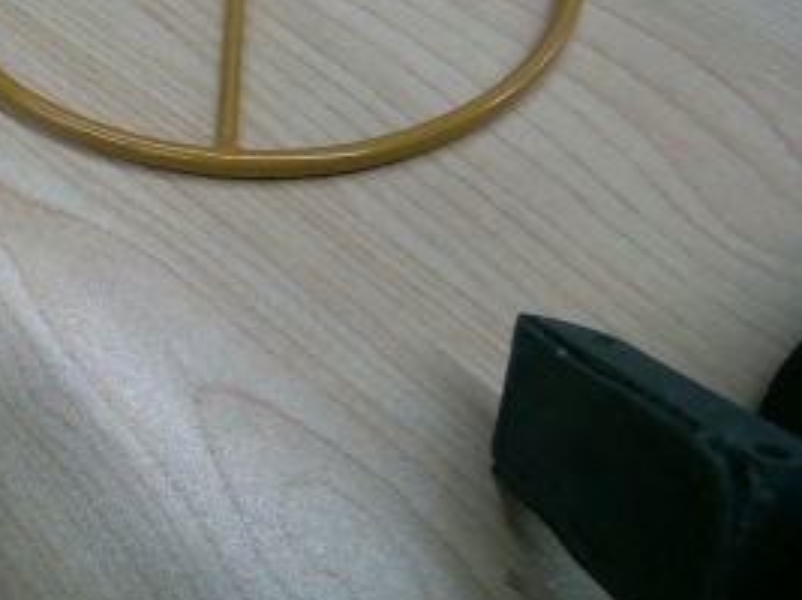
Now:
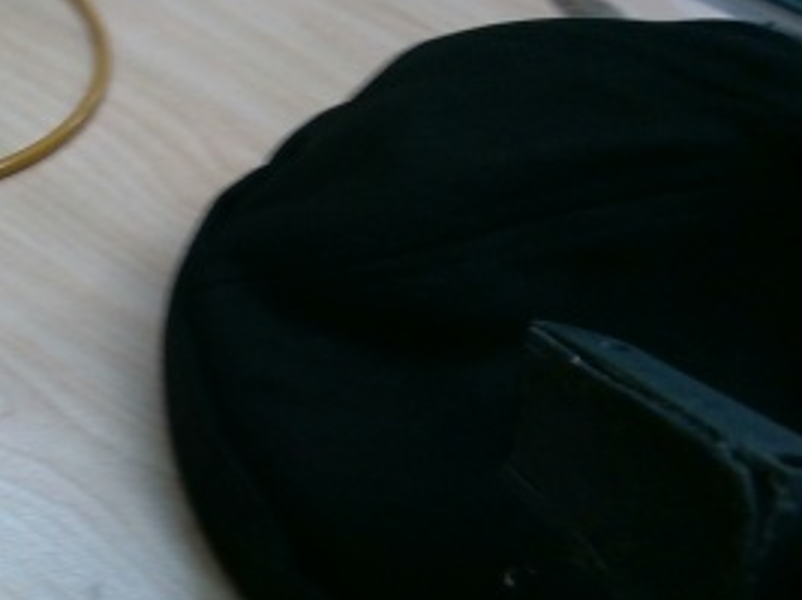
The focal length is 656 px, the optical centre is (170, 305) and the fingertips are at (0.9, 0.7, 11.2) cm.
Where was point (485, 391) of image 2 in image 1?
out of view
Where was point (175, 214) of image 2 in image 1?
[719, 252]
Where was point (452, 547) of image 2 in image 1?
out of view
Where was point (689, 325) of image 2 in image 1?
out of view
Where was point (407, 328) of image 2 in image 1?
out of view
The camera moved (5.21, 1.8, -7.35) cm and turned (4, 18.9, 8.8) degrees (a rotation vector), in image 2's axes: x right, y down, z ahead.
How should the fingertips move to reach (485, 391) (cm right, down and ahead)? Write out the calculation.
Same point in image 1: out of view, so can't triangulate
Depth by eye ≈ 11.6 cm
Right of the camera = (x − centre x) × depth ÷ focal length = (485 − 170) × 11.6 ÷ 656 = 5.6 cm
Down from the camera = (y − centre y) × depth ÷ focal length = (391 − 305) × 11.6 ÷ 656 = 1.5 cm
From the fingertips = (right, down, depth) − fingertips = (5.6, 1.5, 11.6) − (0.9, 0.7, 11.2) = (4.7, 0.8, 0.4) cm
Between the fingers? maybe
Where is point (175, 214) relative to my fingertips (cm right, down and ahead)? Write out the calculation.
Same point in image 1: (719, 252)
Lens distortion: small
Corrected for the turn = (719, 252) rotated by (-4, -18.9, -8.8) degrees = (413, 250)
Disparity in x = 413 − 175 = 238 px
Pixels from centre = 413 − 170 = 243 px
Depth = (focal length × move right − pixels from centre × move ahead) ÷ disparity = (656 × 5.21 − 243 × (-7.35)) ÷ 238 = (3417.76 − (-1786.05)) ÷ 238 = 5203.81 ÷ 238 = 21.9 cm
Right of the camera = (x − centre x) × depth ÷ focal length = (175 − 170) × 21.9 ÷ 656 = 0.2 cm
Down from the camera = (y − centre y) × depth ÷ focal length = (214 − 305) × 21.9 ÷ 656 = -3.0 cm
From the fingertips = (right, down, depth) − fingertips = (0.2, -3.0, 21.9) − (0.9, 0.7, 11.2) = (-0.7, -3.7, 10.7) cm
Between the fingers? no
